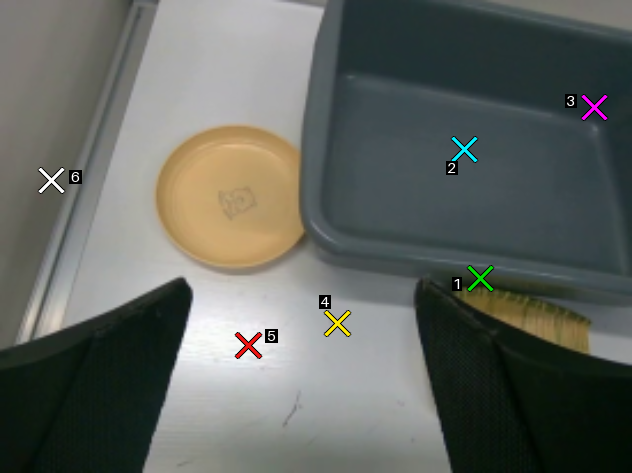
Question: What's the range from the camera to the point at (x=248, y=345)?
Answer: 18 in.

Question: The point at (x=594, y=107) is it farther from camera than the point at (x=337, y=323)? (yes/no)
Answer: Yes.

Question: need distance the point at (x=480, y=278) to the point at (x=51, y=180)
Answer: 21 in.

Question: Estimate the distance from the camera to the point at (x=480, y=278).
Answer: 17 in.

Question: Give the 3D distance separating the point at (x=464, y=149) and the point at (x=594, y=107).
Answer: 10 in.

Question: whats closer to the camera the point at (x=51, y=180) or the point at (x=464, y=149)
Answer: The point at (x=51, y=180).

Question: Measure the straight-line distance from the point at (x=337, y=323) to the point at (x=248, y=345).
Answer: 4 in.

